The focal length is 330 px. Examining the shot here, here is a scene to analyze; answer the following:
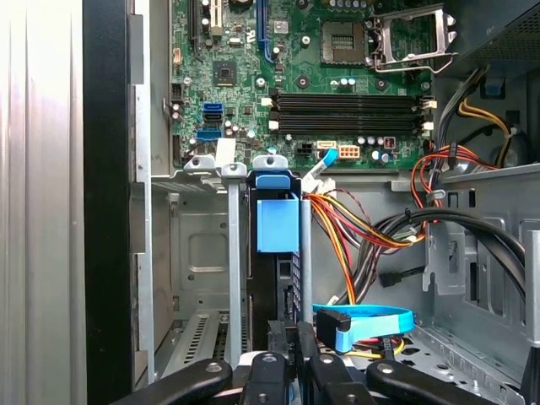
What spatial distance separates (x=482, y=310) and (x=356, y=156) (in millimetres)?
163

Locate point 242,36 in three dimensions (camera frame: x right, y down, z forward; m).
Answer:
(-0.026, -0.159, 0.309)

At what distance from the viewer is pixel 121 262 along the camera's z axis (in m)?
0.145

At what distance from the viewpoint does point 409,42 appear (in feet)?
1.047

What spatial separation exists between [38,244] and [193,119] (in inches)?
7.42

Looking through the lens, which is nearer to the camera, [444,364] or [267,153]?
[444,364]

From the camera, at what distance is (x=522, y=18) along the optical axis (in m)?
0.232

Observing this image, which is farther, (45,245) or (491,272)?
(45,245)

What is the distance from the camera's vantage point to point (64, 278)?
1.027 ft

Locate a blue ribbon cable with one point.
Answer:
(364, 322)

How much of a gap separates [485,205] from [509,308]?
76 millimetres

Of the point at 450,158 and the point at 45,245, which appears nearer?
the point at 450,158

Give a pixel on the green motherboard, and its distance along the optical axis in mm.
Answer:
(337, 76), 315 mm

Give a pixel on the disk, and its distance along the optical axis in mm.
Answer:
(278,226), 167 mm

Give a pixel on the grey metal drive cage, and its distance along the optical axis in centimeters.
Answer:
[198, 254], 31.8 centimeters

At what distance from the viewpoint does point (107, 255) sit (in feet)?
0.472

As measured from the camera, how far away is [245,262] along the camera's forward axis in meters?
0.170

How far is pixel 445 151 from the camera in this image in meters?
0.289

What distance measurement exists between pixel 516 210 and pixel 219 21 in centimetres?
28.2

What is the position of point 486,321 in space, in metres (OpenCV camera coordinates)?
(0.168, 0.089, 0.256)

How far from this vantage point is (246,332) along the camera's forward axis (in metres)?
0.170
